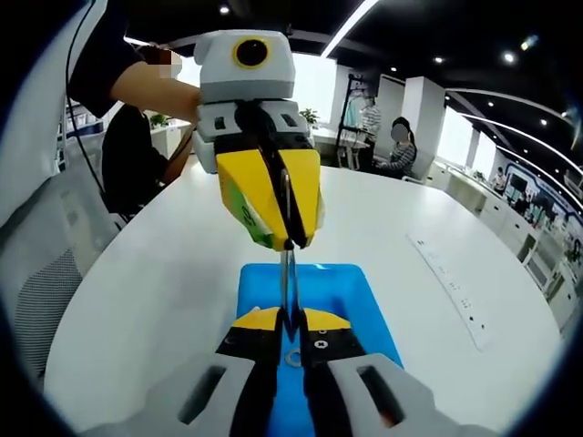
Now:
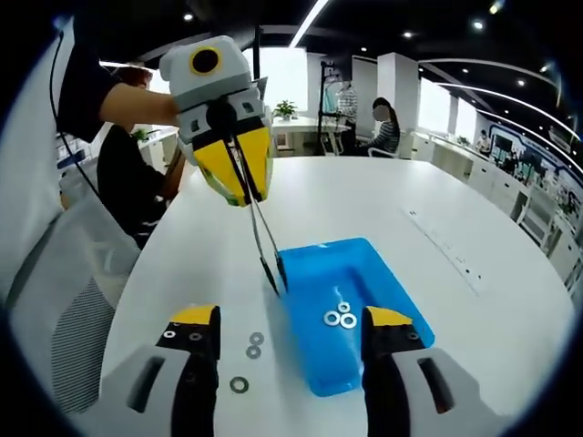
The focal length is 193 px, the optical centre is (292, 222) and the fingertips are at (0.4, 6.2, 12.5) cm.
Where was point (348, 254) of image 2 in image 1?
[337, 281]
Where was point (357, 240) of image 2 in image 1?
[350, 267]
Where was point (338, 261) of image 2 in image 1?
[322, 286]
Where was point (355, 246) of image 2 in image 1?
[346, 273]
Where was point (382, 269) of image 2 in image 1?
[368, 302]
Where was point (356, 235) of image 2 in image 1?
[351, 261]
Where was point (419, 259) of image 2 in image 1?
[420, 298]
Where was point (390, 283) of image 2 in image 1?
[374, 318]
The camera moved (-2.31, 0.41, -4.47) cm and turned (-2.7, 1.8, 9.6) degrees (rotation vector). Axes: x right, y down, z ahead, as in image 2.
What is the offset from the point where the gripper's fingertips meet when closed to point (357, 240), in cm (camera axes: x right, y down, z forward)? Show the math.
Same point in image 1: (350, 267)
Lens distortion: small
With the camera's turn undone = (350, 267) rotated by (2.7, -1.8, -9.6) degrees = (349, 248)
Disparity in x = 349 - 357 = -8 px, too small to triangulate
Estimated depth ≈ 24.5 cm
Right of the camera ≈ 8.6 cm
Down from the camera ≈ 2.5 cm
Offset = (right, down, depth) - fingertips = (8.6, 2.5, 24.5) - (0.4, 6.2, 12.5) = (8.2, -3.7, 12.0) cm
Between the fingers? no
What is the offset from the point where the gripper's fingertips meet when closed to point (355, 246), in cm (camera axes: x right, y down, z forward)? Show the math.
Same point in image 1: (346, 273)
Lens distortion: small
With the camera's turn undone = (346, 273) rotated by (2.7, -1.8, -9.6) degrees = (346, 254)
Disparity in x = 346 - 355 = -9 px, too small to triangulate
Estimated depth ≈ 24.7 cm
Right of the camera ≈ 8.4 cm
Down from the camera ≈ 3.2 cm
Offset = (right, down, depth) - fingertips = (8.4, 3.2, 24.7) - (0.4, 6.2, 12.5) = (8.0, -3.0, 12.2) cm
Between the fingers? no
